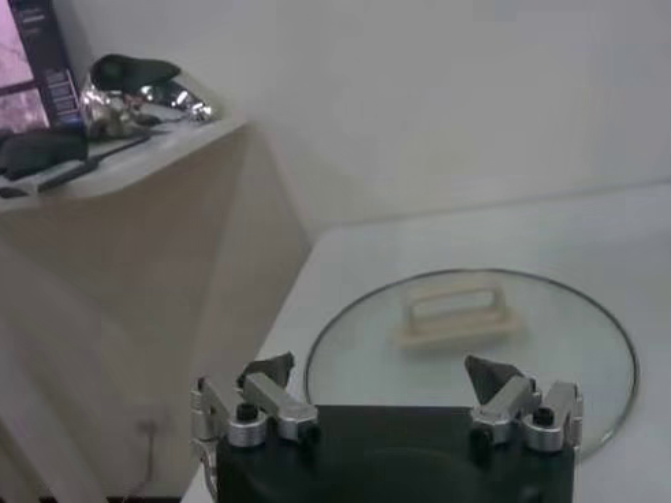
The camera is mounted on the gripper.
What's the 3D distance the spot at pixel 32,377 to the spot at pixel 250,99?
About 774mm.
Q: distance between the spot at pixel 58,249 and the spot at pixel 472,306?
Best guess: 791mm.
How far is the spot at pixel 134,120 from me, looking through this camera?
635mm.
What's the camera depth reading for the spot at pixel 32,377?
It's roughly 982mm from the lens.
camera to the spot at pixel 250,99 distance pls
It's roughly 676mm from the lens.
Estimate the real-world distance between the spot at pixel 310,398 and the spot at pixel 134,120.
The distance is about 465mm.
